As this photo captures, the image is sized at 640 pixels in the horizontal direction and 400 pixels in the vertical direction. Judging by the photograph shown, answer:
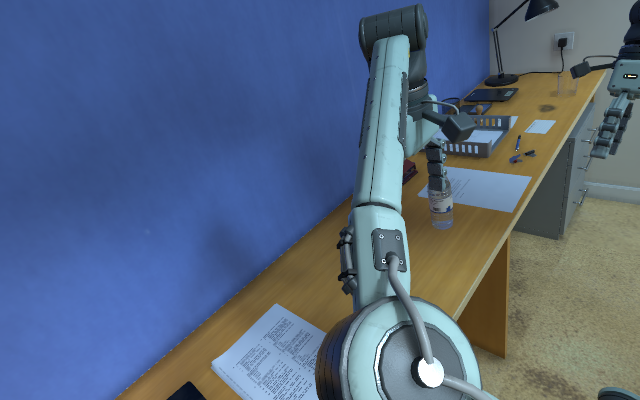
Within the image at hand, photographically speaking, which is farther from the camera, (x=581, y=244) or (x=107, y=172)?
(x=581, y=244)

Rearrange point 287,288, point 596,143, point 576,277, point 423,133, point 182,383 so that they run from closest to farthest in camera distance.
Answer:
point 423,133
point 596,143
point 182,383
point 287,288
point 576,277

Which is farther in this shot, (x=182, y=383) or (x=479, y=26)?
(x=479, y=26)

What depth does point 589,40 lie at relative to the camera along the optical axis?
66.60 inches

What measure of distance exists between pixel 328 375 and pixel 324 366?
1.2 cm

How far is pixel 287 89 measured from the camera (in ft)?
3.307

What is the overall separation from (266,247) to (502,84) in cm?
159.7

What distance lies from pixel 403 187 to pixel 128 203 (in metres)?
0.889

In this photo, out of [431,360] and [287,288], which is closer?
[431,360]

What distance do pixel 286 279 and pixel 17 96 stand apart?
0.721 metres

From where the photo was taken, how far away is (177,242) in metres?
0.853

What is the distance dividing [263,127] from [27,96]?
510 mm

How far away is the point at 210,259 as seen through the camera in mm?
929

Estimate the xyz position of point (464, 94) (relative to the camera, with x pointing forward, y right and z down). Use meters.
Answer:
(1.873, 0.782, -0.571)

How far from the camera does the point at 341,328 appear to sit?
0.698ft

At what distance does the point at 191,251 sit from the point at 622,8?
2.075 metres

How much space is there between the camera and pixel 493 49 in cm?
199.0

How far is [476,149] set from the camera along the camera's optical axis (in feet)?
4.453

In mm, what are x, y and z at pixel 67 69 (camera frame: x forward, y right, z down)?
(637, -465, -240)

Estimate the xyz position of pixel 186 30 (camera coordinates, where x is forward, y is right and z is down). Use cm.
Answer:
(77.4, -29.9, -37.9)

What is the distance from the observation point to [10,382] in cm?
66.3

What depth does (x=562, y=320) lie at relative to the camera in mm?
1474

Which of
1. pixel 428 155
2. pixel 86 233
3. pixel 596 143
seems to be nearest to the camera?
pixel 428 155
